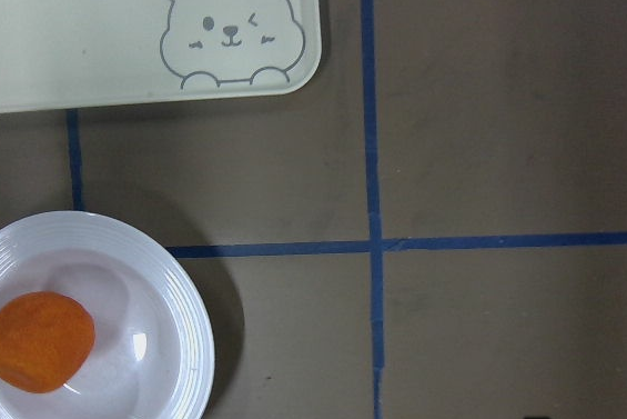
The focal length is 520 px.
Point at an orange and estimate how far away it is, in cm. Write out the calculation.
Location: (38, 342)
Opposite edges: (10, 383), (67, 297)
Size in pixels = sqrt((67 - 10)^2 + (383 - 297)^2) = 103 px
Actual size: about 7.5 cm
Distance = focal length * actual size / size in pixels = 520 * 7.5 / 103 = 37.9 cm
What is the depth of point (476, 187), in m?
0.414
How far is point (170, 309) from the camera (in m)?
0.408
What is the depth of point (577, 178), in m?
0.409
